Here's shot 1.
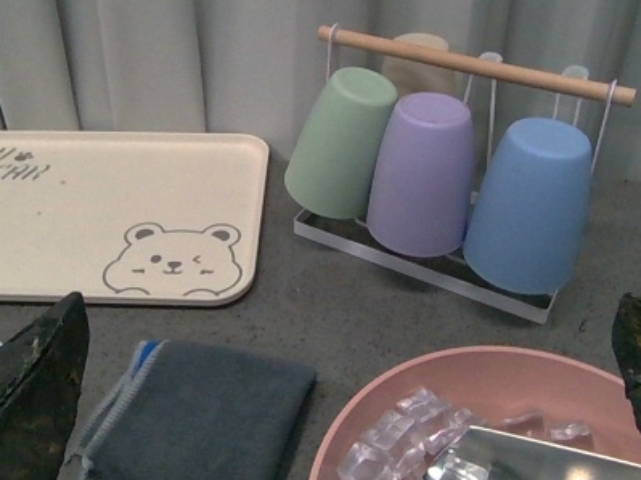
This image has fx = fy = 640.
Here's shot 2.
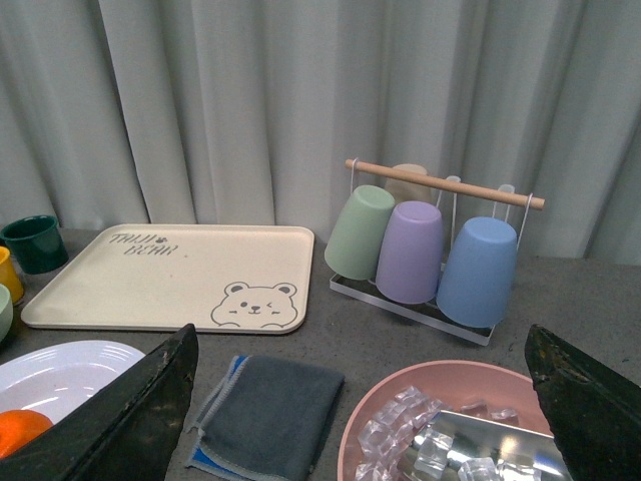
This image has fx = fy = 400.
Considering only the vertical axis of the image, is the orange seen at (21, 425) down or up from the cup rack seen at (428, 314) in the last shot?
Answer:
down
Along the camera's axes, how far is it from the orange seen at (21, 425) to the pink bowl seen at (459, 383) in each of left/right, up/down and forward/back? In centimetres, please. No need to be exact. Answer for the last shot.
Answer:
right by 37 centimetres, then up by 3 centimetres, then forward by 1 centimetre
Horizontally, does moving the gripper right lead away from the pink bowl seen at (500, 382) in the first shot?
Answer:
no
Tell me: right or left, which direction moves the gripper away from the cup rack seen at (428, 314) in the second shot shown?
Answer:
left
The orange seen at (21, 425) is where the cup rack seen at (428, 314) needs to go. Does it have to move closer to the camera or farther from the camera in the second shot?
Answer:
closer
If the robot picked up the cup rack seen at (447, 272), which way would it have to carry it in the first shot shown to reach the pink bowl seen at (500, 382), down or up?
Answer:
down
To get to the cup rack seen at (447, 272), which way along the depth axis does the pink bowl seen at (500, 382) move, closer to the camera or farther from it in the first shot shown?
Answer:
farther
